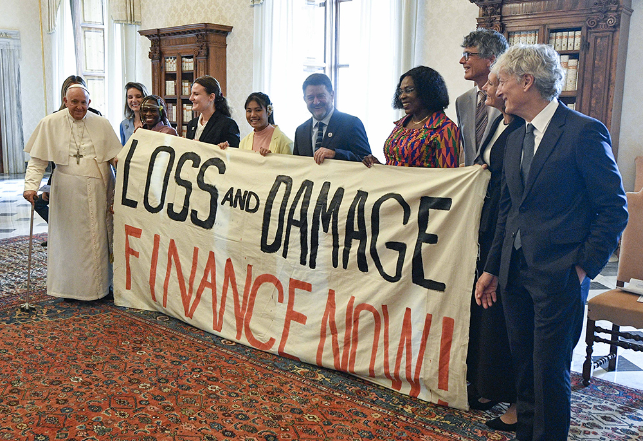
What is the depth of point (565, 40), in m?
5.633
